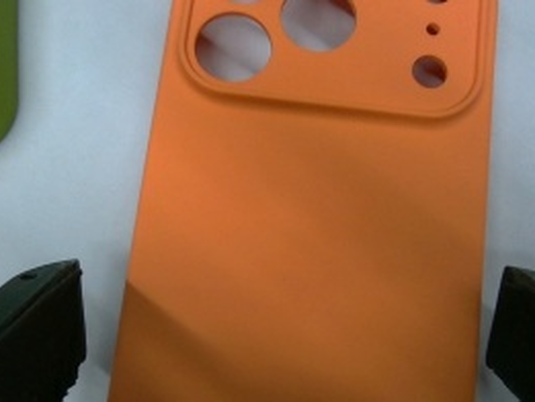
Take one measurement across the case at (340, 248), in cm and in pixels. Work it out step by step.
Real size: about 7.4 cm
Edges: (134, 236), (482, 257)
Size in pixels = sqrt((482 - 134)^2 + (257 - 236)^2) = 349 px
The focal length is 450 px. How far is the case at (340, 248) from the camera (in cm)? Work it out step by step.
Depth = focal length * real size / size in pixels = 450 * 7.4 / 349 = 9.5 cm
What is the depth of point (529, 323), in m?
0.075
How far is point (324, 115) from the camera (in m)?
0.097
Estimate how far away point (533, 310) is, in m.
0.074
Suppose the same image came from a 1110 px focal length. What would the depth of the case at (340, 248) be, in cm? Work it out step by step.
Depth = focal length * real size / size in pixels = 1110 * 7.4 / 349 = 23.5 cm
